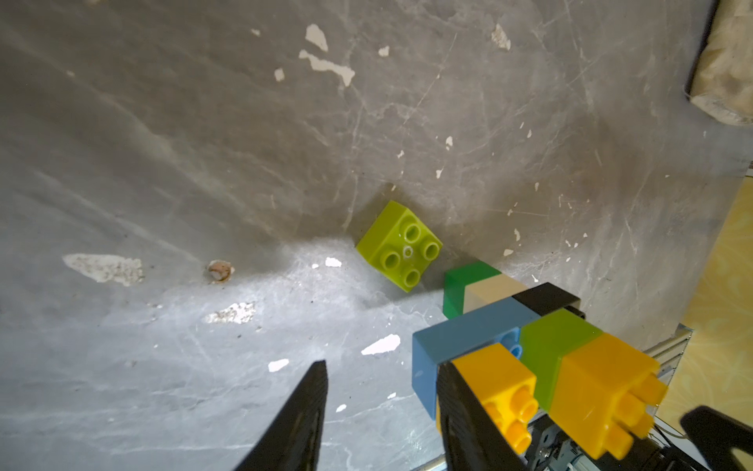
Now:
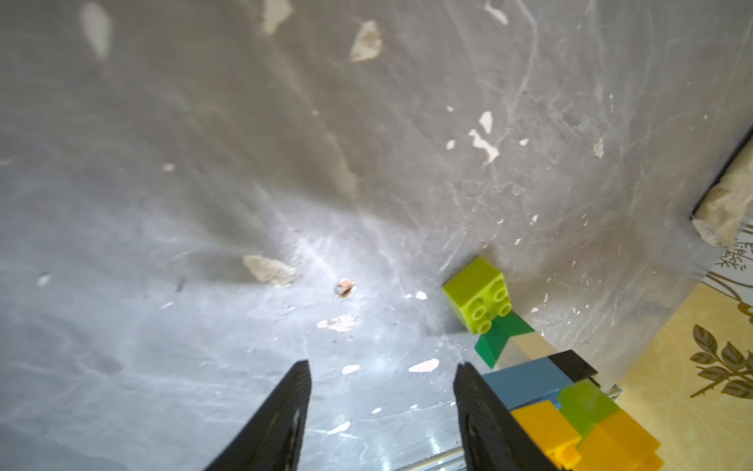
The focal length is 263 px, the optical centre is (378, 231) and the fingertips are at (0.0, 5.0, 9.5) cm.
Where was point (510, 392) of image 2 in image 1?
[454, 344]
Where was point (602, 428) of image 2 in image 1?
[572, 362]
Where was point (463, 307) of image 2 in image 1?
[370, 259]
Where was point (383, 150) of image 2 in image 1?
[186, 99]
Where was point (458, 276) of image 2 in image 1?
[370, 230]
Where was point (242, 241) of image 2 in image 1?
[51, 241]
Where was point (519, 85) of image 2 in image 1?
out of view
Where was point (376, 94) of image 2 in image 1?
[142, 35]
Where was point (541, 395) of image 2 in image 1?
[491, 339]
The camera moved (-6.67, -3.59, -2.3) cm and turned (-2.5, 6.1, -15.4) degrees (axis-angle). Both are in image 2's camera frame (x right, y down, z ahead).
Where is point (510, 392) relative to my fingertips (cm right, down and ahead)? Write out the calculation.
In image 1: (454, 344)
Lens distortion: small
Without the rotation = (454, 344) rotated by (2.5, -6.1, 15.4) degrees = (394, 341)
Disparity in x = 394 - 510 = -116 px
Pixels from centre = 394 - 378 = 16 px
Depth = (focal length × move right - pixels from centre × move ahead) / disparity = (263 × (-6.67) - 16 × (-2.3)) / (-116) = (-1754.21 - (-36.8)) / (-116) = -1717.41 / (-116) = 14.8 cm
Right of the camera ≈ 7.5 cm
Down from the camera ≈ 8.6 cm
From the fingertips = (right, down, depth) - fingertips = (7.5, 8.6, 14.8) - (0.0, 5.0, 9.5) = (7.5, 3.6, 5.3) cm
Between the fingers? no
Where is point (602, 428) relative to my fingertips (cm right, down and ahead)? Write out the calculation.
In image 1: (572, 362)
Lens distortion: small
Without the rotation = (572, 362) rotated by (2.5, -6.1, 15.4) degrees = (493, 380)
Disparity in x = 493 - 602 = -109 px
Pixels from centre = 493 - 378 = 115 px
Depth = (focal length × move right - pixels from centre × move ahead) / disparity = (263 × (-6.67) - 115 × (-2.3)) / (-109) = (-1754.21 - (-264.5)) / (-109) = -1489.71 / (-109) = 13.7 cm
Right of the camera ≈ 11.7 cm
Down from the camera ≈ 9.7 cm
From the fingertips = (right, down, depth) - fingertips = (11.7, 9.7, 13.7) - (0.0, 5.0, 9.5) = (11.7, 4.7, 4.2) cm
Between the fingers? no
